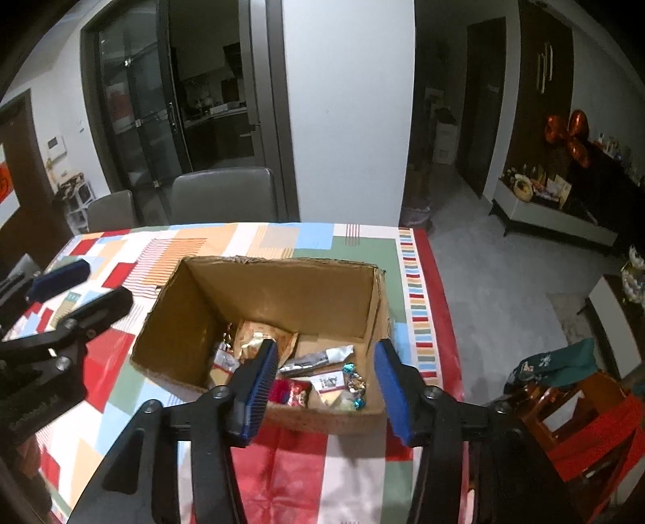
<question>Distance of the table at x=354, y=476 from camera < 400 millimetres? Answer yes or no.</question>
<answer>yes</answer>
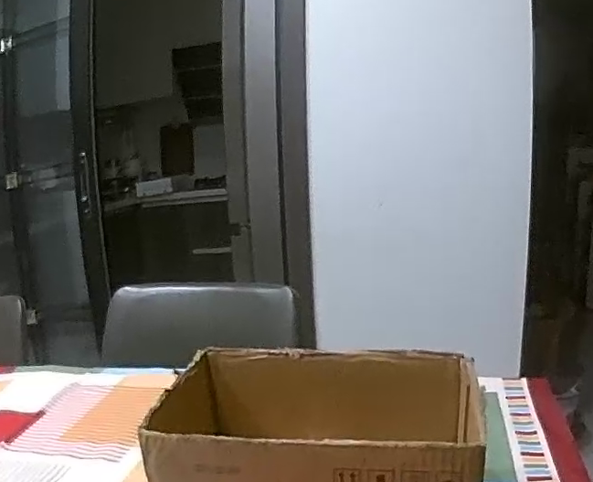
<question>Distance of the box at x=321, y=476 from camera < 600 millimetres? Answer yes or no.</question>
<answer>yes</answer>
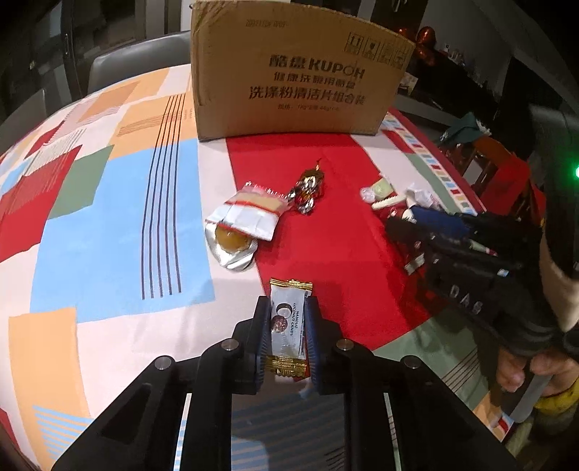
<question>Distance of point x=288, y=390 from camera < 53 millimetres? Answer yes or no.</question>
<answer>no</answer>
